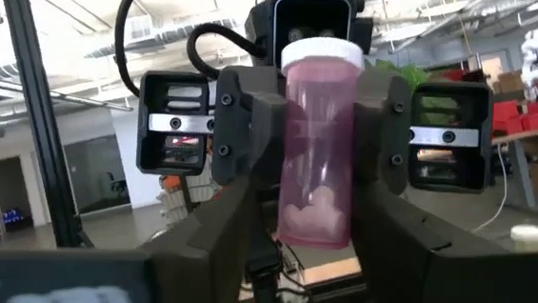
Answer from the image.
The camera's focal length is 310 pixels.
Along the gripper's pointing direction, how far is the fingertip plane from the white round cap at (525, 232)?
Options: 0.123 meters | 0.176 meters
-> 0.176 meters
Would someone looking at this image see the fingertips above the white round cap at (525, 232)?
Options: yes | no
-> yes
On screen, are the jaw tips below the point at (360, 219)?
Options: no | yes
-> no
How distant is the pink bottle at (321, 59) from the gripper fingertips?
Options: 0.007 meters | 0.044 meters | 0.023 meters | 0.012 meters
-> 0.044 meters
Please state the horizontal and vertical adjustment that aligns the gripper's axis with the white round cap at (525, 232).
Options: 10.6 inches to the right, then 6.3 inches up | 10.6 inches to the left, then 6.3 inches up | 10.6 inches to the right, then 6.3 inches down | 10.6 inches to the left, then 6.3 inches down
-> 10.6 inches to the right, then 6.3 inches down
